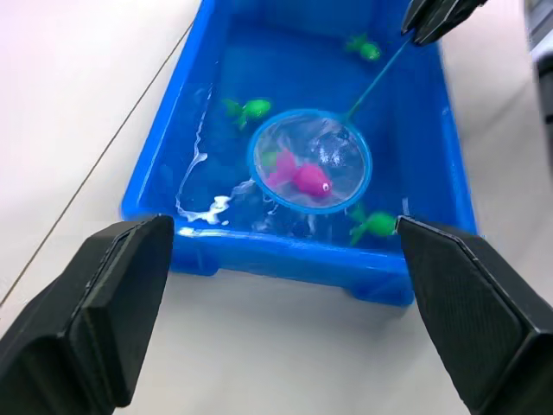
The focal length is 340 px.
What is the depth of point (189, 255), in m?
0.210
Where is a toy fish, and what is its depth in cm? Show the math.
Position in the image: (369, 51)
Edge pixels: (350, 39), (380, 54)
Apparent size = √((380 - 350)² + (54 - 39)²) = 34 px
Actual size ≈ 3.5 cm
Depth = focal length · actual size / apparent size = 340 · 3.5 / 34 = 35.0 cm
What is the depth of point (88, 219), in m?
0.267
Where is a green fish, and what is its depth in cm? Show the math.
Position in the image: (256, 108)
Edge pixels: (227, 114), (265, 114)
Apparent size = 265 - 227 = 38 px
Actual size ≈ 3.3 cm
Depth = focal length · actual size / apparent size = 340 · 3.3 / 38 = 29.5 cm
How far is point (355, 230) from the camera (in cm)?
24.3
